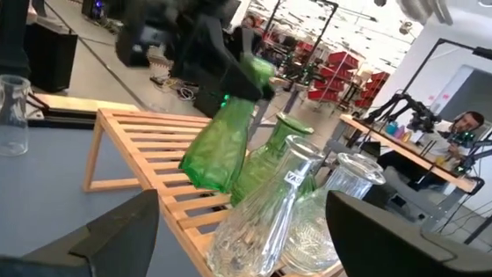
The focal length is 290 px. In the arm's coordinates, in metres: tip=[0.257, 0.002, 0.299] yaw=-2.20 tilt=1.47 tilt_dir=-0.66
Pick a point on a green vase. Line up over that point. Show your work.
Green vase: pixel (264, 158)
Going straight down, the gripper lands: below the picture
Gap right in the picture ≈ 0.069 m
Gap up in the picture ≈ 0.208 m
Picture right, in the arm's axes = (cos(yaw), sin(yaw)) = (cos(-2.20), sin(-2.20)) = (-0.589, -0.808)
Picture up, in the arm's axes = (-sin(yaw), cos(yaw)) = (0.808, -0.589)
Move = gap right × picture right + gap up × picture up = 0.069 × (-0.589, -0.808) + 0.208 × (0.808, -0.589) = (0.127, -0.178) m
Goal = tip + move = (0.257, 0.002) + (0.127, -0.178) = (0.384, -0.176) m
Distance to move = √(0.127² + (-0.178)²) = 0.219 m
Lined up before moving (within 0.02 m)? 0.219 ≥ 0.02, so no
